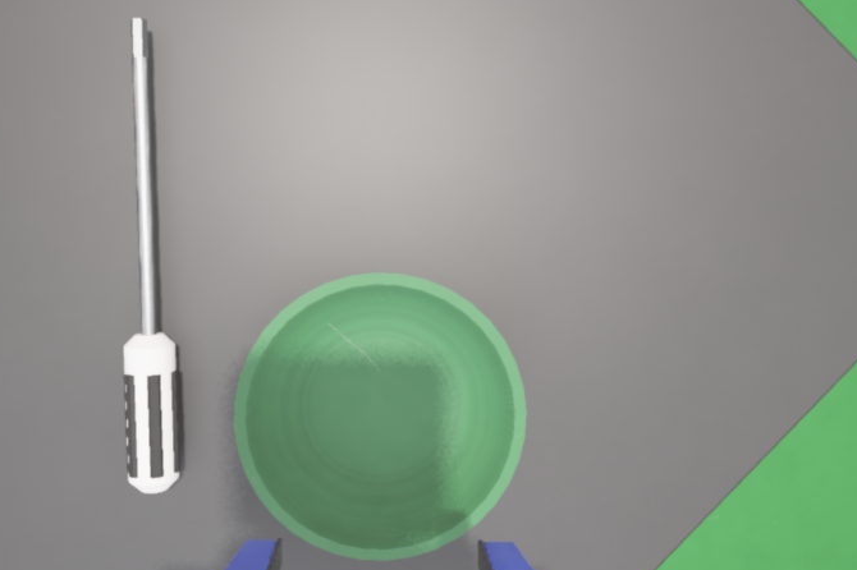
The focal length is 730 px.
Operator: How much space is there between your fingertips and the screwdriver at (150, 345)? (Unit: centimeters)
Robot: 9.2 centimeters
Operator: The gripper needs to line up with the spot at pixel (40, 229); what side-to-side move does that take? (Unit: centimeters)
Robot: 9.4 centimeters left
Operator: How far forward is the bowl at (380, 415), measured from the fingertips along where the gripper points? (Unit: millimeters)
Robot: 73 millimeters
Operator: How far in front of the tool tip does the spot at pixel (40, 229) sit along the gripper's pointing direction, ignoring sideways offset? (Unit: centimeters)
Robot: 7.4 centimeters
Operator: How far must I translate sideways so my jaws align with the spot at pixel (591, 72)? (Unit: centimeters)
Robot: 5.9 centimeters right
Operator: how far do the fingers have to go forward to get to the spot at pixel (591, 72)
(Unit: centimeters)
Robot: 7.8 centimeters
